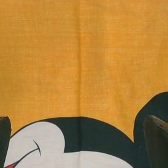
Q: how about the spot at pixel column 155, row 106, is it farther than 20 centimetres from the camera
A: yes
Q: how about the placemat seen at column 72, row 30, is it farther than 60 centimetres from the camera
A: no
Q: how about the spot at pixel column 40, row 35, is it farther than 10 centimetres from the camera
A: yes
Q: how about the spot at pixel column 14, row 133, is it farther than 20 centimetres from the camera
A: yes
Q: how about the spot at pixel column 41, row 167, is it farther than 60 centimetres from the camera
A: no
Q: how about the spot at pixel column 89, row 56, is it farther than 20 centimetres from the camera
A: yes
